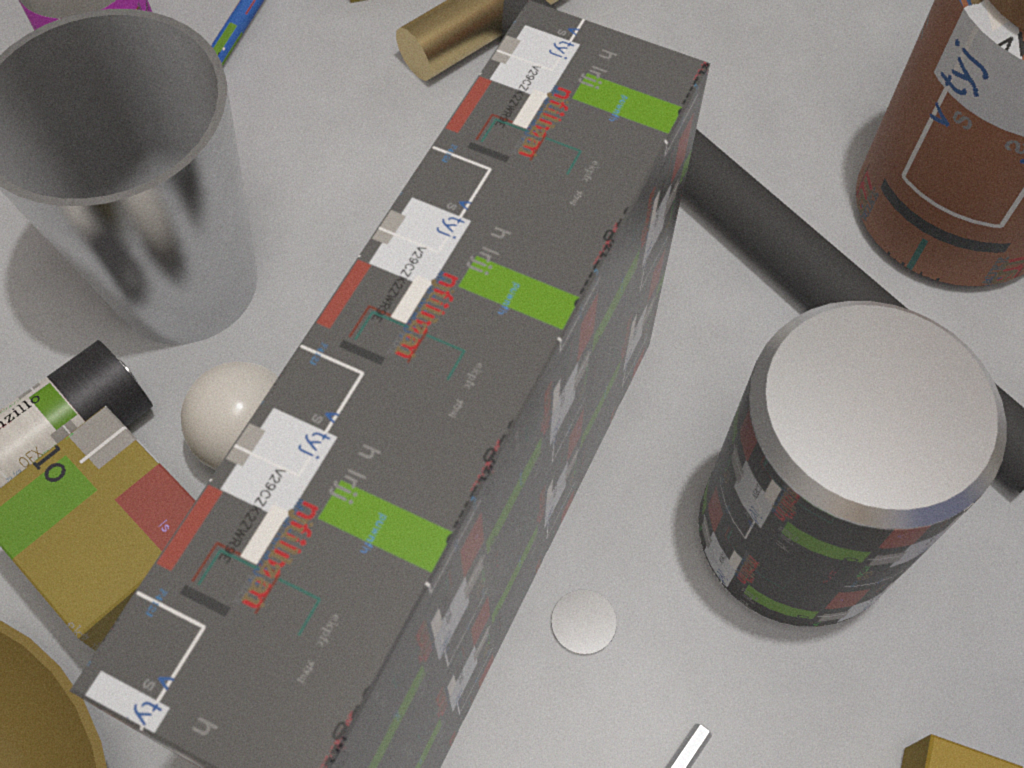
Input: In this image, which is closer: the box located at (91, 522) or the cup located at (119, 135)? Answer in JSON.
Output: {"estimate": "box"}
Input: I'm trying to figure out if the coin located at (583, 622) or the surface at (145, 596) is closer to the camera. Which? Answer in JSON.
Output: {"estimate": "surface at (145, 596)"}
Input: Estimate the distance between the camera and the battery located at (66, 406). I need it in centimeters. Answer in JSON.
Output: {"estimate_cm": 40.3}
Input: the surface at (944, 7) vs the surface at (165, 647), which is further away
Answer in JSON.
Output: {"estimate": "surface at (944, 7)"}
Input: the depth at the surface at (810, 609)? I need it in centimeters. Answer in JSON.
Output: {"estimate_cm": 37.2}
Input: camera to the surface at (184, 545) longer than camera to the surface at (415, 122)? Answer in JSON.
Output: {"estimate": false}
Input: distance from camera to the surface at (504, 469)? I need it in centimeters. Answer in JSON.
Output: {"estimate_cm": 26.4}
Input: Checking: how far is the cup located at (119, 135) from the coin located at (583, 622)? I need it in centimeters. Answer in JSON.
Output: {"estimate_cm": 25.9}
